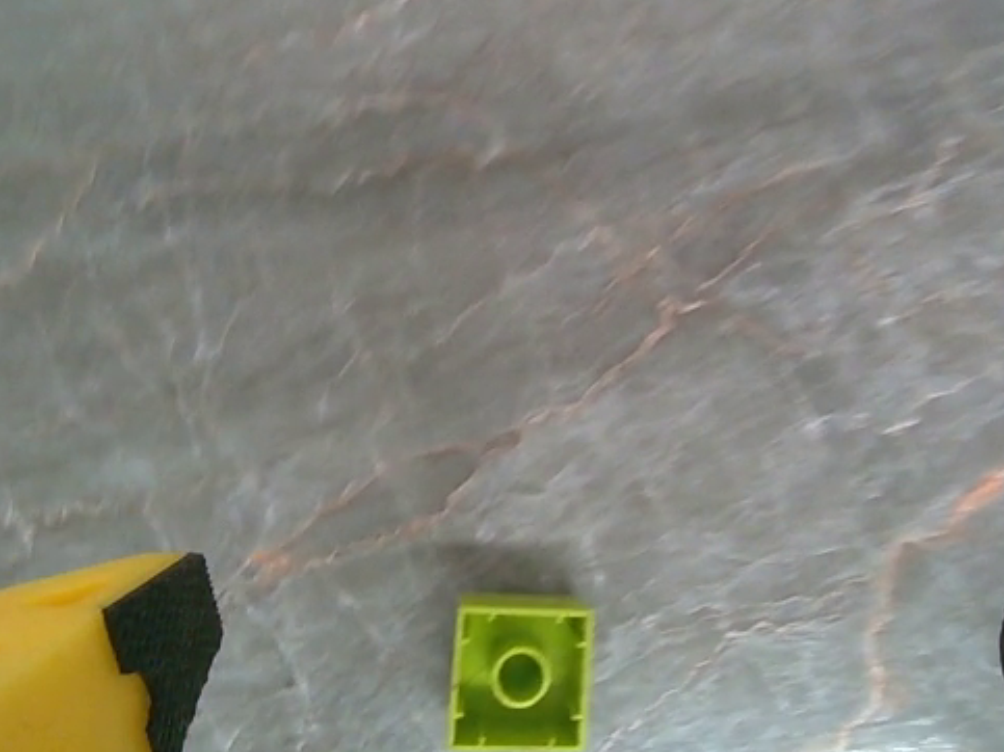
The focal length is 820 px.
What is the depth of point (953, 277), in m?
0.25
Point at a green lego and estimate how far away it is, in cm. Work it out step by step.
Position in the image: (520, 686)
Edge pixels: (454, 671), (589, 678)
Size in pixels = √((589 - 454)² + (678 - 671)²) = 135 px
True size ≈ 3.2 cm
Distance = focal length · true size / size in pixels = 820 · 3.2 / 135 = 19.4 cm
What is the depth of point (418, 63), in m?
0.23
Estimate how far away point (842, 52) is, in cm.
25.6
